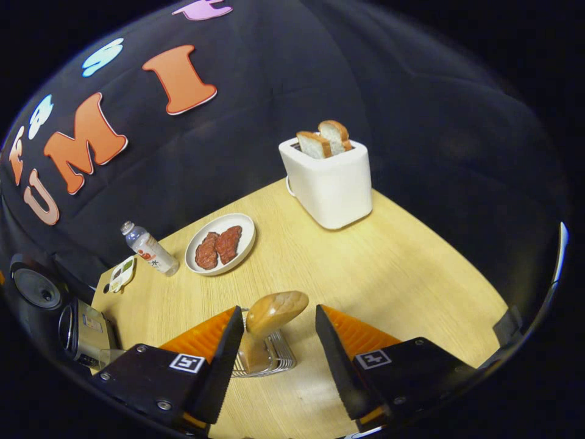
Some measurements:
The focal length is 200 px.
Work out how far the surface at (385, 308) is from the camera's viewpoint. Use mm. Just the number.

223

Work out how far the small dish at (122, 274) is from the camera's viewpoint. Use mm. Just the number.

475

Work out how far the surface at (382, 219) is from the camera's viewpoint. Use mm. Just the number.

356

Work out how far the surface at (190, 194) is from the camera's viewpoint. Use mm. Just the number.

588

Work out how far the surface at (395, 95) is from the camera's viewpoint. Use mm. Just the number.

426

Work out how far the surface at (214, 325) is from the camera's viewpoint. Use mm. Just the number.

105

